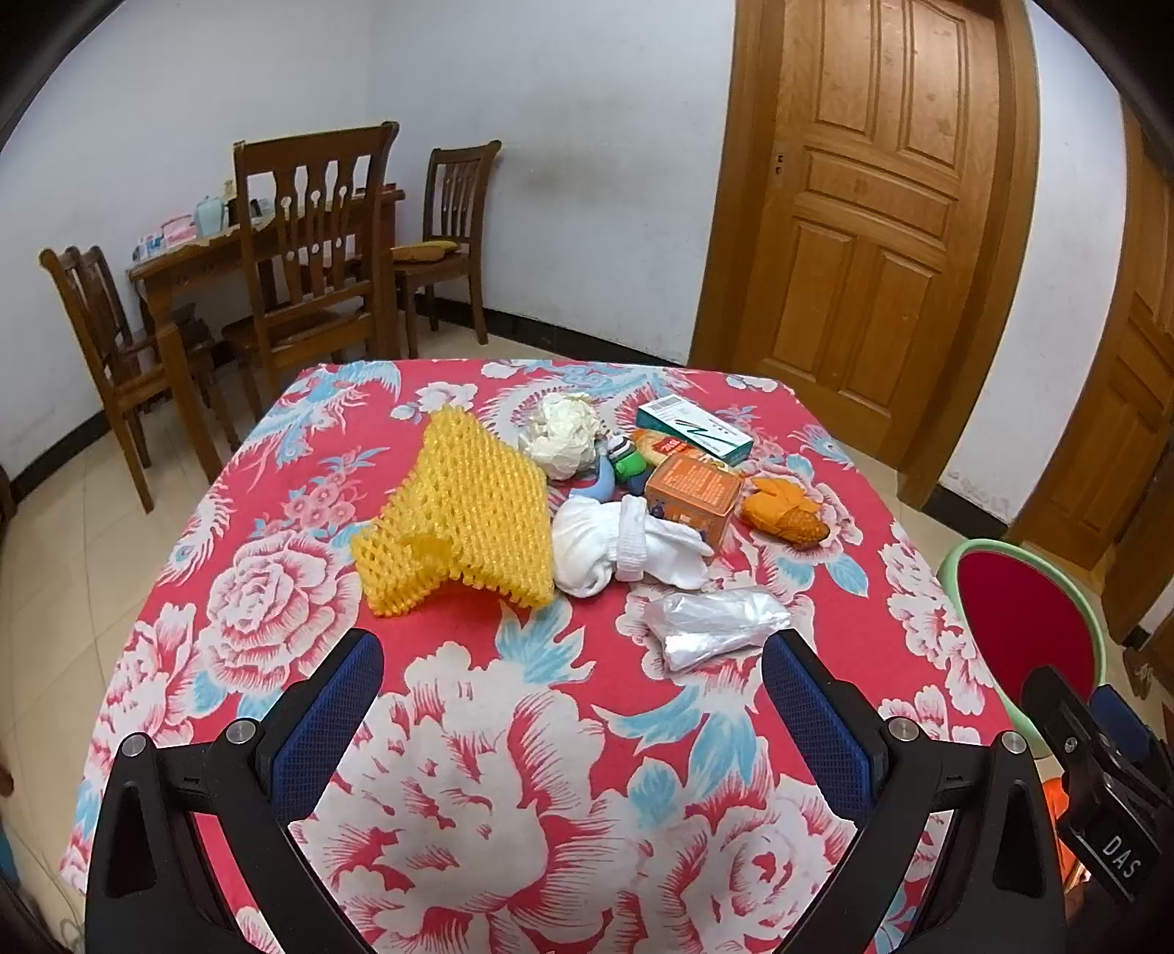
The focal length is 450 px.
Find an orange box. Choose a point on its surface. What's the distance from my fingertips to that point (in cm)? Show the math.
Where the fingertips would meet: pixel (575, 620), depth: about 13.1 cm
Orange box: pixel (687, 492), depth: about 24.8 cm
Forward = object depth - fingertip depth = 24.8 - 13.1 = 11.7 cm
Right of the fingertips: about 6.2 cm
Down from the fingertips: about -4.0 cm
Total distance = sqrt(forward^2 + right^2 + down^2) = sqrt(11.7^2 + 6.2^2 + (-4.0)^2) = 13.8 cm
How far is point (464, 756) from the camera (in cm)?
17.0
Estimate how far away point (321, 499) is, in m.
0.28
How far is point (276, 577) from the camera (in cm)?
22.9
